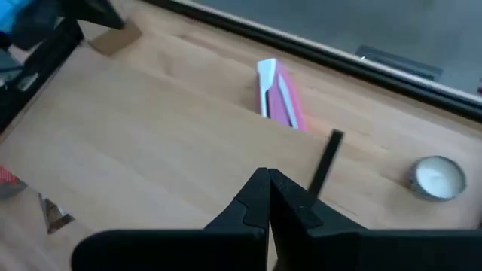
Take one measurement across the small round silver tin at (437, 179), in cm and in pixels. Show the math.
Physical span: about 6.0 cm
Edges: (437, 156), (437, 200)
Span in the image = 200 - 156 = 44 px
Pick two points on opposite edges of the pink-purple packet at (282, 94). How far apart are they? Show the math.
Physical span: about 6.5 cm
Edges: (259, 102), (296, 91)
Span in the image = sqrt((296 - 259)^2 + (102 - 91)^2) = 39 px
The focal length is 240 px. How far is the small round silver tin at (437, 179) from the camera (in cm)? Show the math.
Distance = focal length * physical span / span in the image = 240 * 6.0 / 44 = 32.7 cm
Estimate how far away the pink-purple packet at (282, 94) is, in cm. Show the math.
Distance = focal length * physical span / span in the image = 240 * 6.5 / 39 = 40.0 cm
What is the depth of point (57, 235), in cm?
43.3
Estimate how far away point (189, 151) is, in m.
0.28
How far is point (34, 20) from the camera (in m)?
0.22
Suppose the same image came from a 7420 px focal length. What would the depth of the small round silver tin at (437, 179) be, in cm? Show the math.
Distance = focal length * physical span / span in the image = 7420 * 6.0 / 44 = 1011.8 cm
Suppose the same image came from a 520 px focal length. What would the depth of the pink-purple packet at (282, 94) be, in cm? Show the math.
Distance = focal length * physical span / span in the image = 520 * 6.5 / 39 = 86.7 cm
